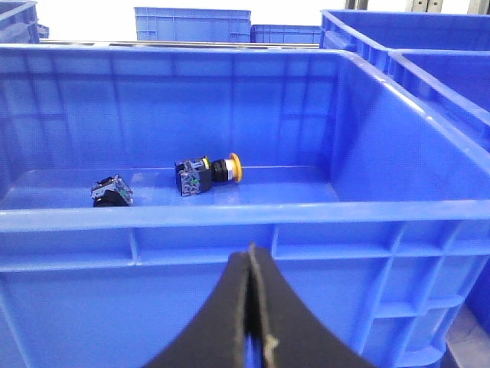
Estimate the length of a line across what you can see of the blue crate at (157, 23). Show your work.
True size ≈ 35.0 cm
Edges: (137, 23), (250, 26)
Apparent size = sqrt((250 - 137)^2 + (26 - 23)^2) = 113 px
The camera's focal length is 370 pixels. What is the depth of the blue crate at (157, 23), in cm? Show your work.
Distance = focal length * true size / apparent size = 370 * 35.0 / 113 = 114.6 cm
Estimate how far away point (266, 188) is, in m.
0.47
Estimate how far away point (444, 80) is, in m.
0.46
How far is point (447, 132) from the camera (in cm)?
26.3
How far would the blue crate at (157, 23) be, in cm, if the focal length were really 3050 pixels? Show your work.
Distance = focal length * true size / apparent size = 3050 * 35.0 / 113 = 944.7 cm
